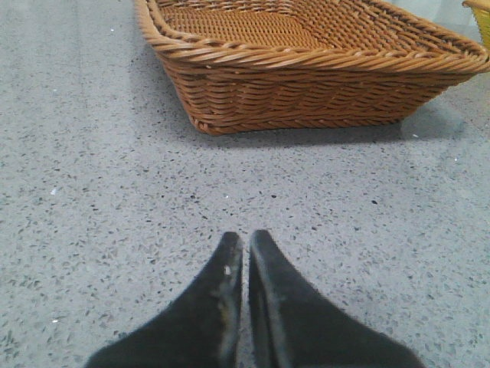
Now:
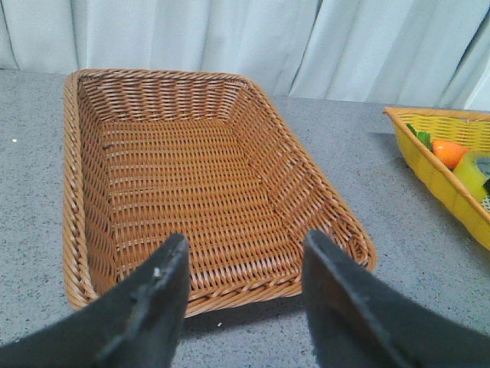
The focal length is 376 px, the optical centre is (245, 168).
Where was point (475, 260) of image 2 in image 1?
out of view
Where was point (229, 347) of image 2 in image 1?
[321, 161]
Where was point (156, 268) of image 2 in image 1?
on the gripper
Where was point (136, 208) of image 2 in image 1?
hidden
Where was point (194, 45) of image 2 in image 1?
out of view
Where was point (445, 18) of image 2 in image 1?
out of view
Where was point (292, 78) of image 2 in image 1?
out of view
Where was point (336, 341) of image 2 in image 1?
on the gripper
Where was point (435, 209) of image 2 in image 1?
out of view
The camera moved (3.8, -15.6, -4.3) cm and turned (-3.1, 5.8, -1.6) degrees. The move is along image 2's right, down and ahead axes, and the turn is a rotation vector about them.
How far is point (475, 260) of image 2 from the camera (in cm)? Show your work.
Same point in image 1: out of view, so can't triangulate
Estimated depth ≈ 43.9 cm
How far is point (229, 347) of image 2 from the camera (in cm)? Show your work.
Same point in image 1: (321, 161)
Lens distortion: small
Corrected for the turn = (321, 161) rotated by (3.1, -5.8, 1.6) degrees = (283, 142)
Shift in y = 142 - 347 = -205 px
Pixels from centre = 142 - 168 = -26 px
Depth = (focal length × move down - pixels from centre × move ahead) / shift = (376 × (-15.6) - (-26) × (-4.3)) / (-205) = (-5865.6 - 111.8) / (-205) = -5977.4 / (-205) = 29.2 cm
